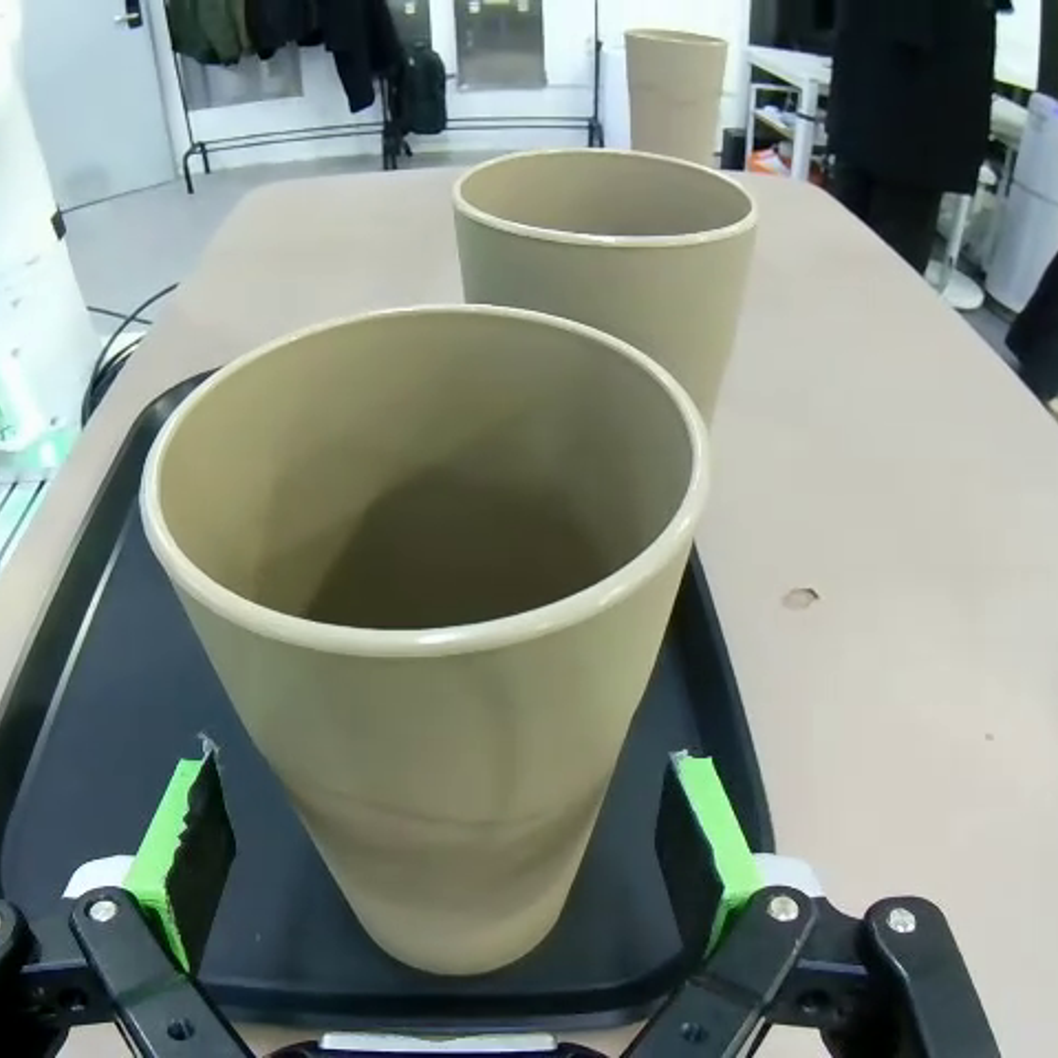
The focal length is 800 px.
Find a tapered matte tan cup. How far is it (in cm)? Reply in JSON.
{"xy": [417, 516], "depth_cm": 17.9}
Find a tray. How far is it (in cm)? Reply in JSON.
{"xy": [115, 695], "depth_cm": 28.6}
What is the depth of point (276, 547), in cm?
16.0
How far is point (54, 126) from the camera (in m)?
3.328
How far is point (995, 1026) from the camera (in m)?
0.168
